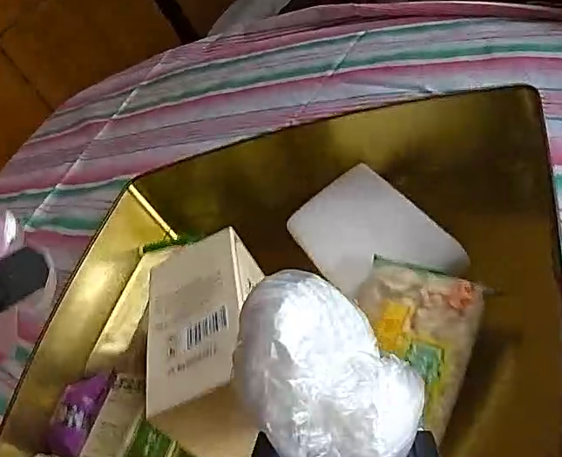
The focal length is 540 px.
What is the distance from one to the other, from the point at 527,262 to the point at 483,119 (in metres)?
0.074

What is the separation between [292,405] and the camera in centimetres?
10.7

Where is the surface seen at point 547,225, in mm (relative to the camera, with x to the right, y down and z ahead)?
(120, -4, 226)

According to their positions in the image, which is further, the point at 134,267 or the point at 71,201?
the point at 71,201

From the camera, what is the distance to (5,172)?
0.755 m

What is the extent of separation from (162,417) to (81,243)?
0.978 ft

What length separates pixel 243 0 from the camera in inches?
29.09

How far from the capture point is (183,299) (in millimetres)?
232

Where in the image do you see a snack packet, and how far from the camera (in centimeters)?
(430,323), 19.0 centimeters

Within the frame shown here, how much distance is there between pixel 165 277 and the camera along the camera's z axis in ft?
0.819

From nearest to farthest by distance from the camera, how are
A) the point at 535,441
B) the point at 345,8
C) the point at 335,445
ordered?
the point at 335,445
the point at 535,441
the point at 345,8

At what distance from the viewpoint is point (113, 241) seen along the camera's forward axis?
0.327 metres

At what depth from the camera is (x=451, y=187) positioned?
27.1 cm

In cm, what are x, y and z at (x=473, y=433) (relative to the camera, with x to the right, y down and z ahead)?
(7.2, 7.6, 18.4)

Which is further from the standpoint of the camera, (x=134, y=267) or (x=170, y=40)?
(x=170, y=40)

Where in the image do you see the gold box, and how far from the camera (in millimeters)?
(530, 148), 241 millimeters

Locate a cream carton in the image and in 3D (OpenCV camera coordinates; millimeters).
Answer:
(194,335), at (-35, 42, 213)

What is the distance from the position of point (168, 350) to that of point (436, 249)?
12.1cm

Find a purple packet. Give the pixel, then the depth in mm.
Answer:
(77, 412), 248 mm

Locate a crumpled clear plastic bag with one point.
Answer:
(324, 392)

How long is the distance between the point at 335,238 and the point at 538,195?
10.0cm

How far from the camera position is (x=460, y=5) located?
40.5 cm
